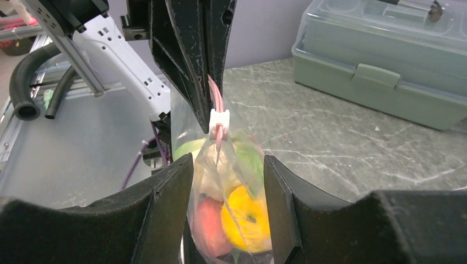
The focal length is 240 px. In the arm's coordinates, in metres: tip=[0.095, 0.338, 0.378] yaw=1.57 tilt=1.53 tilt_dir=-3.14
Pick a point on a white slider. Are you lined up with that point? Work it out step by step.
White slider: pixel (219, 117)
Where the gripper would land if lowered straight down: (249, 262)
Error right in the image ~ -0.007 m
Error up in the image ~ 0.032 m
Image right, in the arm's axes = (cos(yaw), sin(yaw)) = (cos(1.57), sin(1.57)) = (0.001, 1.000)
Image up, in the arm's axes = (-sin(yaw), cos(yaw)) = (-1.000, 0.001)
Move = error right * image right + error up * image up = -0.007 * (0.001, 1.000) + 0.032 * (-1.000, 0.001) = (-0.032, -0.007) m
New position = tip + move = (0.095, 0.338) + (-0.032, -0.007) = (0.063, 0.331) m
Distance to move = sqrt((-0.032)**2 + (-0.007)**2) = 0.033 m
Lined up (within 0.02 m)? 0.033 >= 0.02, so no
